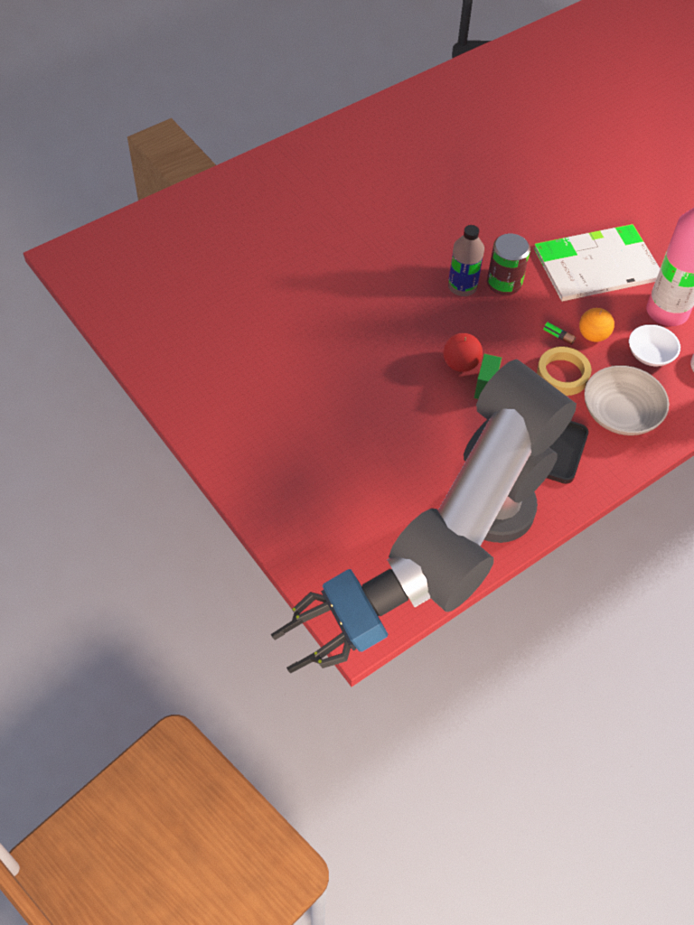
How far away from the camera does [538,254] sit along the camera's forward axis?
7.733 ft

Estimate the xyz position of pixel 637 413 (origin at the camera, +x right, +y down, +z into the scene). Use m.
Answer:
(0.557, -0.094, 2.125)

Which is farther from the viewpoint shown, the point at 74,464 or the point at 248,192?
the point at 74,464

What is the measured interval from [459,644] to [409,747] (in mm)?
289

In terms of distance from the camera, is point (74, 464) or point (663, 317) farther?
point (74, 464)

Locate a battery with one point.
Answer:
[559,332]

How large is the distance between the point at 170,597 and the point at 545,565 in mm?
948

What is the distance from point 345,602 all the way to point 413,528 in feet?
0.488

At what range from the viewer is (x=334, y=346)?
2203mm

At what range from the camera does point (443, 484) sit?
6.653 ft

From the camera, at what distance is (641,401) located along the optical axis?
2.140 m

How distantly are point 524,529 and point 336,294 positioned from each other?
661 mm

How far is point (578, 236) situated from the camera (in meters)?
2.374

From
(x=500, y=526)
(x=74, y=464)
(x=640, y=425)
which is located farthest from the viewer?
(x=74, y=464)

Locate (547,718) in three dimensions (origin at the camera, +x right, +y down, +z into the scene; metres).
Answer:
(0.469, 0.600, 2.595)

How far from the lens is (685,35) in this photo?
2.797m

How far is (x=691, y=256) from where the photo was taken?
209.2cm

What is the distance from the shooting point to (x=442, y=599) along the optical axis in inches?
63.15

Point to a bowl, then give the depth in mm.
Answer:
[626, 400], 2142 mm
